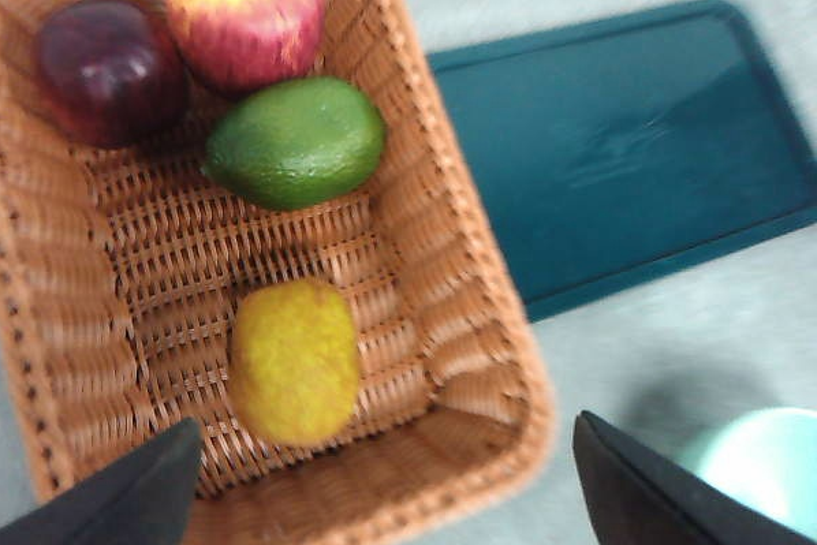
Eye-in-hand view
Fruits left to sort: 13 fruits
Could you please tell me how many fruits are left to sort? 13 fruits
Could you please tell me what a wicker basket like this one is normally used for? Holding or carrying items
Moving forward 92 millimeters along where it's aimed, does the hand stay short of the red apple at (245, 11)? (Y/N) Y
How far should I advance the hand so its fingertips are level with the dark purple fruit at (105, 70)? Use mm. around 159 millimeters
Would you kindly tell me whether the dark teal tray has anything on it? The visible part of the dark teal tray is empty.
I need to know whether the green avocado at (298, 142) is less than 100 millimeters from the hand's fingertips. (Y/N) N
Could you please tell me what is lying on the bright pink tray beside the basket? The tray is dark teal, not pink.
